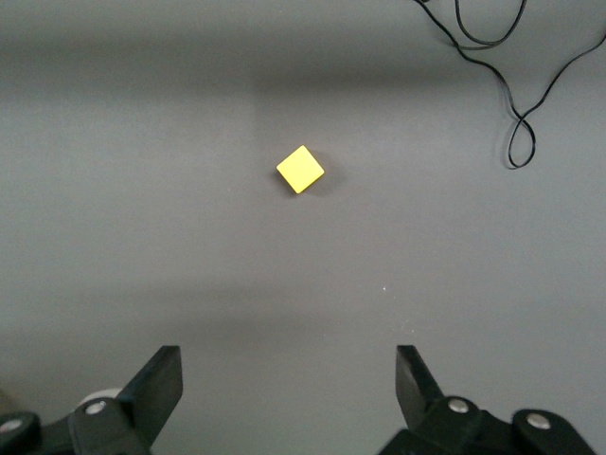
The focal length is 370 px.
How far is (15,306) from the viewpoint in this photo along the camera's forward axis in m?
0.626

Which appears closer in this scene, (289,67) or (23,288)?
(289,67)

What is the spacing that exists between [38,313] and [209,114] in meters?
0.453

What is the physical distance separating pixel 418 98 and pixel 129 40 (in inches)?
17.88

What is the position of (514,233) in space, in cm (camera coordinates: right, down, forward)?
(33.1, 0.7, 57.5)

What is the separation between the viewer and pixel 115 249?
60.5 centimetres

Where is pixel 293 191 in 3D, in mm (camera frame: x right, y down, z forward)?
(-20, -60, 580)

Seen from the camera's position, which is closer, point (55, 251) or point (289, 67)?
point (289, 67)

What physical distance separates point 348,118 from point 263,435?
0.555m

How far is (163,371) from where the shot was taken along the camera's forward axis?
0.436ft

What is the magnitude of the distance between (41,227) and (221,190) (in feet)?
1.025

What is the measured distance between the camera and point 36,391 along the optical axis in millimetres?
644

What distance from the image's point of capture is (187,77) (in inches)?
22.22

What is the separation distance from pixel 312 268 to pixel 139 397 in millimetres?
484

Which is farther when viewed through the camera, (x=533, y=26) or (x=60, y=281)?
(x=60, y=281)

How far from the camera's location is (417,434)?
0.292 ft

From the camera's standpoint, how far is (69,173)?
23.28 inches

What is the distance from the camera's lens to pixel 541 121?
1.810ft

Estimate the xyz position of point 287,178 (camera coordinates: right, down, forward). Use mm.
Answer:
(-26, -72, 528)

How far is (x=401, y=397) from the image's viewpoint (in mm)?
140

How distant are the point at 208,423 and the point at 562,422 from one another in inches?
26.05
